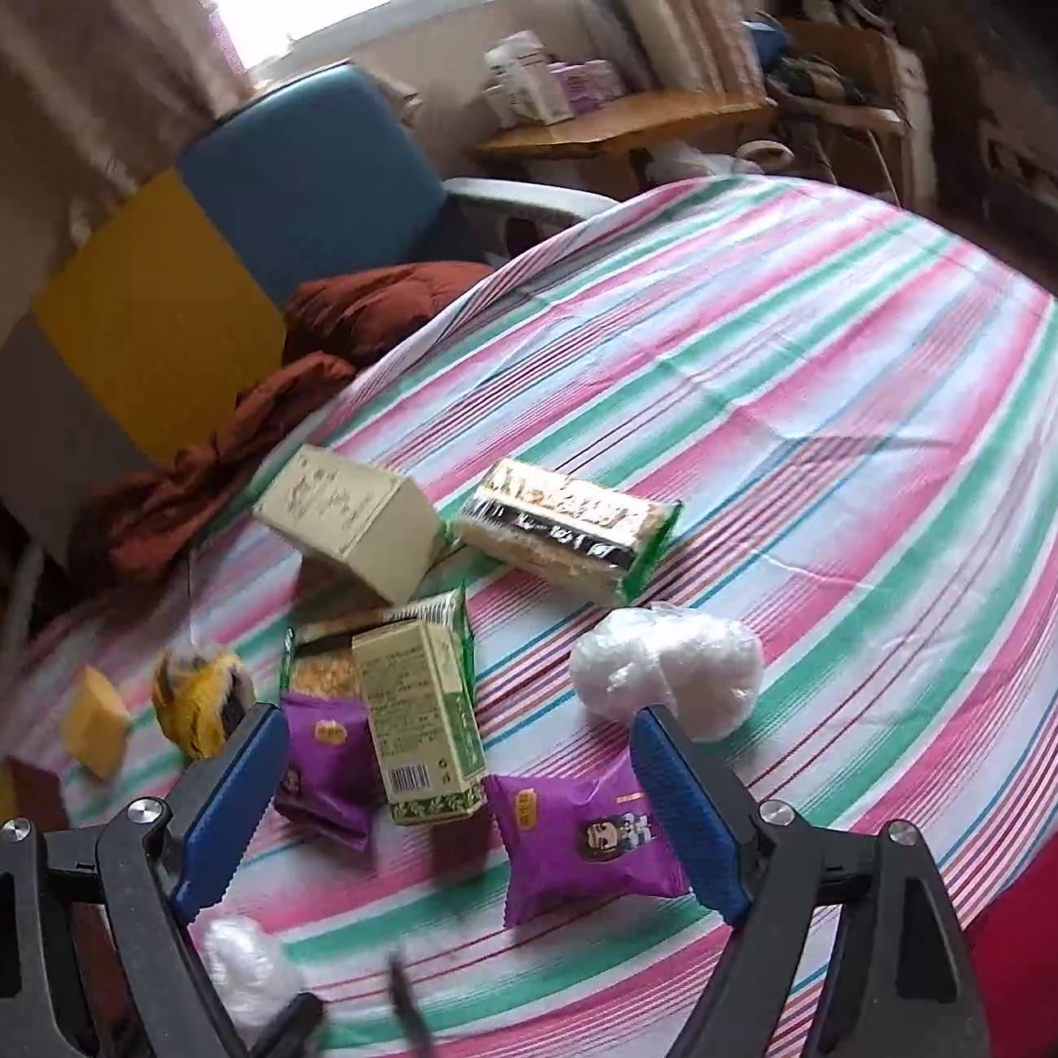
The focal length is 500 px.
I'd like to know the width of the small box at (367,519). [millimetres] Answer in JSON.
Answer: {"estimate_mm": 52}
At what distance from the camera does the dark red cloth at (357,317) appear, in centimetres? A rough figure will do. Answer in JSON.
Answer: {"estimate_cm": 52}
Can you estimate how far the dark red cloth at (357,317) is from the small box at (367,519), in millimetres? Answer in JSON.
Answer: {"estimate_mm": 403}
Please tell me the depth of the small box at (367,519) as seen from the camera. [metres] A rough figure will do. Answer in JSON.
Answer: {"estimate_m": 0.23}
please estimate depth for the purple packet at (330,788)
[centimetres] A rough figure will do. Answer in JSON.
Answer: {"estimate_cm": 19}
